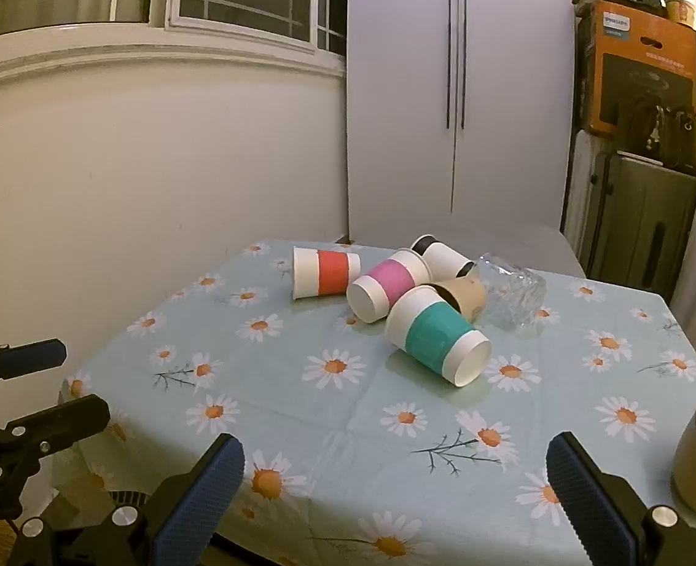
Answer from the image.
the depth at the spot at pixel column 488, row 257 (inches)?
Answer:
about 18.2 inches
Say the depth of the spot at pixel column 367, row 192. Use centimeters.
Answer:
about 178.3 centimeters
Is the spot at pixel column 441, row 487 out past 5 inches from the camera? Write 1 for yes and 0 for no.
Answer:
1
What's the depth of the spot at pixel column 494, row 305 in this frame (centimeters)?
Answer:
about 44.1 centimeters
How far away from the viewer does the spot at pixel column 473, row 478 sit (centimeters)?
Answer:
about 24.3 centimeters
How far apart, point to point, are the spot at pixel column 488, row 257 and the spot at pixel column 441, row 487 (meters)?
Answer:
about 0.309 meters
